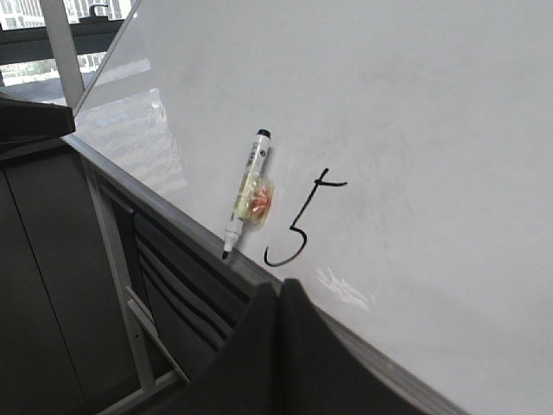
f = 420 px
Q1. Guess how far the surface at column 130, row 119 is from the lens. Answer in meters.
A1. About 0.650 meters.

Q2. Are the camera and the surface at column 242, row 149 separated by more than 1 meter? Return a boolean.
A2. false

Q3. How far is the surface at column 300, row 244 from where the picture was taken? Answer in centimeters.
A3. About 35.9 centimeters.

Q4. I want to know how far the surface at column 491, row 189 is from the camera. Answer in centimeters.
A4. About 27.6 centimeters.

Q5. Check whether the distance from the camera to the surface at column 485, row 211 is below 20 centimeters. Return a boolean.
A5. false

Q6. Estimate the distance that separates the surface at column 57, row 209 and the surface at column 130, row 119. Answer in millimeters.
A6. approx 390 millimeters

